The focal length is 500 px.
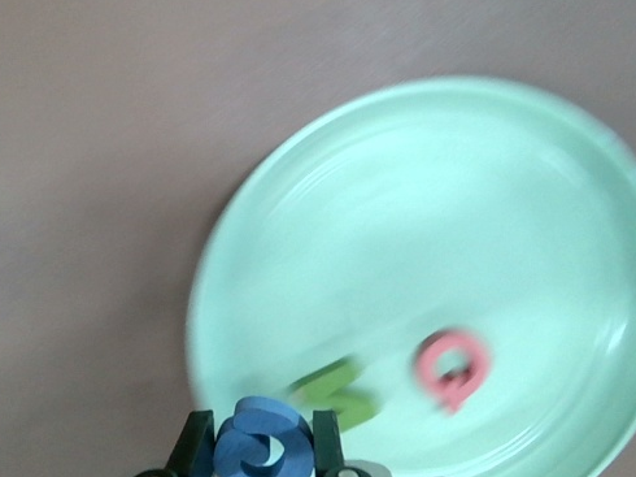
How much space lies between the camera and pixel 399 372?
0.229 metres

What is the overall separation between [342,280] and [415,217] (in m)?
0.041

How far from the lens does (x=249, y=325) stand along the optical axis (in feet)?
0.701

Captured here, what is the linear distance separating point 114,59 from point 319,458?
167mm

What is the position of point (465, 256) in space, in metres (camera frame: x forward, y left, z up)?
(0.223, -0.064, -0.008)

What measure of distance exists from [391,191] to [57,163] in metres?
0.139

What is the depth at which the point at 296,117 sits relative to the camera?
0.209 meters

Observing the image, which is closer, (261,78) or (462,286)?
(261,78)

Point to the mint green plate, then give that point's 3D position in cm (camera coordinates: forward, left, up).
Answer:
(526,213), at (22.2, -9.0, 1.1)

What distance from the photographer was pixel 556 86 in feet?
0.716

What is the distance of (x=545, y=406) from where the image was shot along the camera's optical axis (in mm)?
237

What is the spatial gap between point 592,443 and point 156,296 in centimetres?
20.5

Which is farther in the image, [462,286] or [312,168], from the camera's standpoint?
[462,286]

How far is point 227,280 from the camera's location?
199 millimetres

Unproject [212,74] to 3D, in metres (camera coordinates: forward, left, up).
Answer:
(0.203, 0.043, 0.066)

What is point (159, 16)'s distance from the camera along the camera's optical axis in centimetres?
19.7

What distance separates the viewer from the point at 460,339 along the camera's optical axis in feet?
0.732
